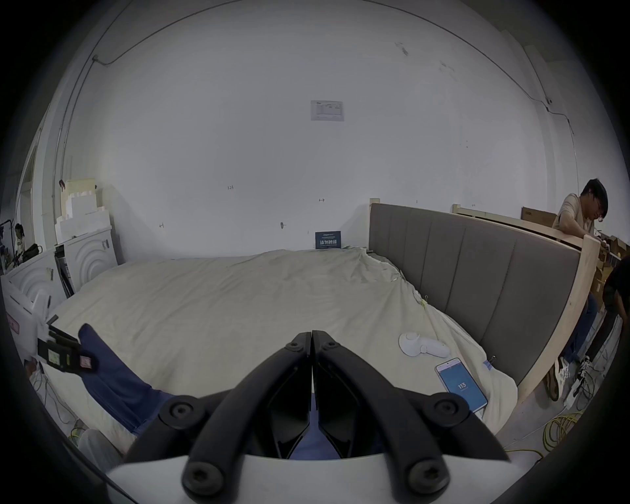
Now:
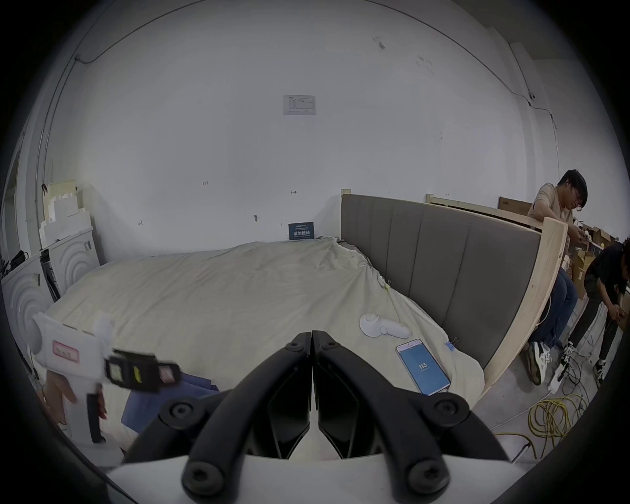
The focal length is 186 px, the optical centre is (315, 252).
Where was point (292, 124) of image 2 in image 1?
[320, 130]
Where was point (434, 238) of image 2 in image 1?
[477, 253]
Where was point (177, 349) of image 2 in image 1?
[200, 362]
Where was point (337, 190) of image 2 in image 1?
[366, 199]
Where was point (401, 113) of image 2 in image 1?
[428, 121]
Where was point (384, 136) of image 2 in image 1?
[412, 145]
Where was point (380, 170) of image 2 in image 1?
[408, 179]
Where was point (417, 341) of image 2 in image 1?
[456, 360]
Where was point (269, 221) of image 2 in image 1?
[295, 229]
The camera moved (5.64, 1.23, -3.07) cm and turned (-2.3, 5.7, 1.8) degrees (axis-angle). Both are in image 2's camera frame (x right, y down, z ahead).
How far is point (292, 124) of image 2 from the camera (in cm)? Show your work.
Same point in image 1: (320, 130)
Lens distortion: too large to triangulate
Depth ≈ 106.1 cm
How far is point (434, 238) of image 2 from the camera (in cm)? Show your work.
Same point in image 1: (477, 253)
Lens distortion: too large to triangulate
Depth ≈ 41.3 cm
